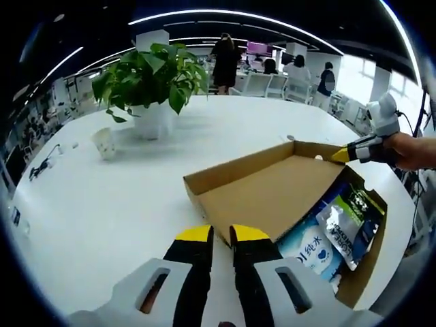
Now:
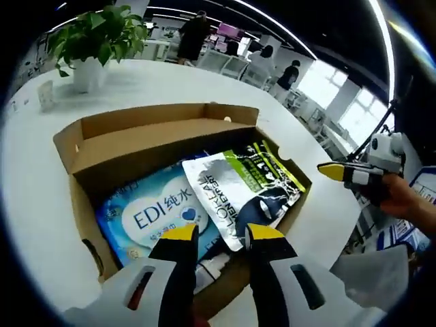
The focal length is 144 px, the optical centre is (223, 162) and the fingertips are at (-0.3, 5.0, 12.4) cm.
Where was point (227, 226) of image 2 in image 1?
[347, 255]
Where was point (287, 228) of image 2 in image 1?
[377, 247]
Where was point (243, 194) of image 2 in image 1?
[353, 229]
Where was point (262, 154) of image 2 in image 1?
[356, 191]
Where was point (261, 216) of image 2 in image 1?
[364, 242]
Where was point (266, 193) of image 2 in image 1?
[364, 224]
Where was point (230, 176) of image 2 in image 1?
[344, 217]
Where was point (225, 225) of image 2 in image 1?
[347, 255]
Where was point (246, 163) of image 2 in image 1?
[350, 203]
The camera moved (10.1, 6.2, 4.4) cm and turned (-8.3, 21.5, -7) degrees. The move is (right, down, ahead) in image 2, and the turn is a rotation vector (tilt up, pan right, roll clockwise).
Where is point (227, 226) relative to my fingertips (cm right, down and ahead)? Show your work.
Same point in image 1: (347, 255)
Lens distortion: too large to triangulate
Depth ≈ 14.0 cm
Right of the camera ≈ 0.4 cm
Down from the camera ≈ 6.7 cm
From the fingertips = (right, down, depth) - fingertips = (0.4, 6.7, 14.0) - (-0.3, 5.0, 12.4) = (0.7, 1.7, 1.6) cm
Would the fingertips close on that exact spot? no
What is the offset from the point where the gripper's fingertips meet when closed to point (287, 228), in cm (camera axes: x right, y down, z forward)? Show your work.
Same point in image 1: (377, 247)
Lens distortion: too large to triangulate
Depth ≈ 13.7 cm
Right of the camera ≈ 7.1 cm
Down from the camera ≈ 7.4 cm
From the fingertips = (right, down, depth) - fingertips = (7.1, 7.4, 13.7) - (-0.3, 5.0, 12.4) = (7.4, 2.4, 1.3) cm
Would the fingertips close on that exact spot? no
